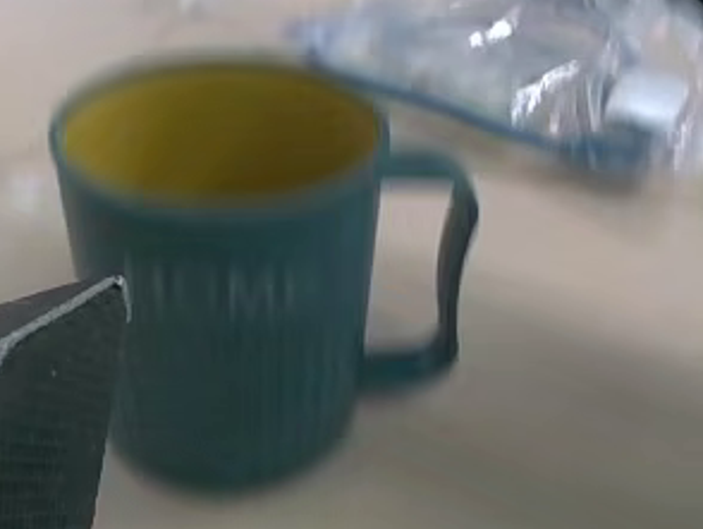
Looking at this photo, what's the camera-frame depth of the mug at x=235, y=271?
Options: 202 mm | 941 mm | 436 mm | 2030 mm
202 mm
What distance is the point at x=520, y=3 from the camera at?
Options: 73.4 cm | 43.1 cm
43.1 cm
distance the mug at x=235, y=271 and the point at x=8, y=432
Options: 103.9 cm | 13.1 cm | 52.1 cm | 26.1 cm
13.1 cm
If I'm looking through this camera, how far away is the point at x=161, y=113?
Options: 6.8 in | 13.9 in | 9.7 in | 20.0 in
9.7 in
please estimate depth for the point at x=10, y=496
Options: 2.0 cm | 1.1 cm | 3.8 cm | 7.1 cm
7.1 cm
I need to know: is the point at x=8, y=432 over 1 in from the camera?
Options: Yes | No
Yes
